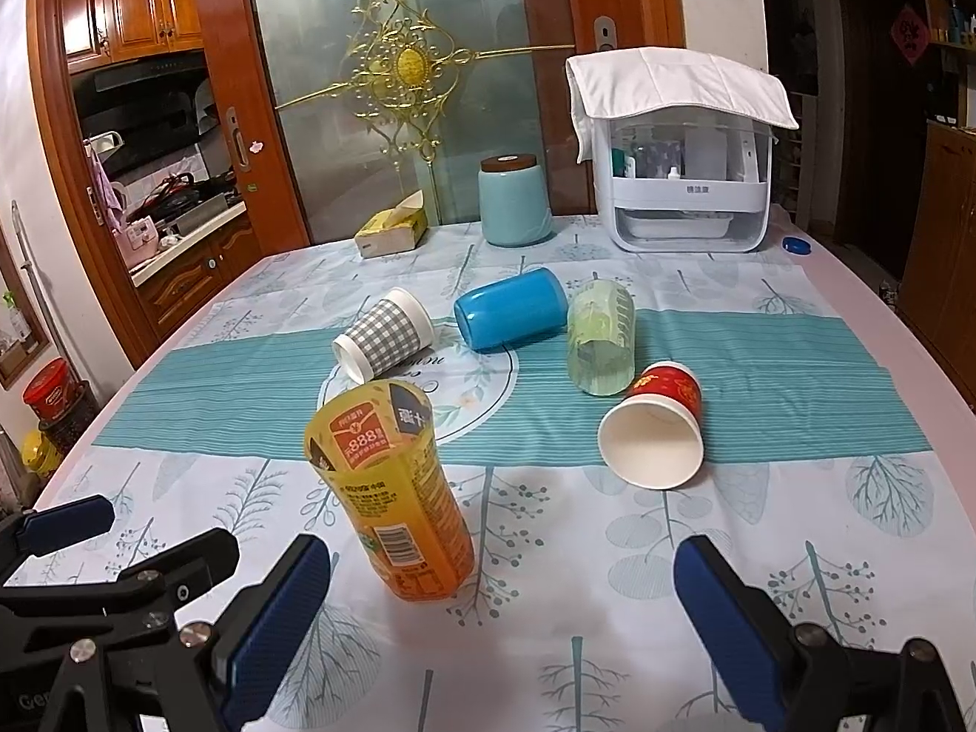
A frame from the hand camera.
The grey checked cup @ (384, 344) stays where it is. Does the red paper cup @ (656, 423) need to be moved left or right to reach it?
left

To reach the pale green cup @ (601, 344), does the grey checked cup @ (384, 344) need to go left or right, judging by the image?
right

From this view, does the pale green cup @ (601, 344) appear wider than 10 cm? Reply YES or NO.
NO

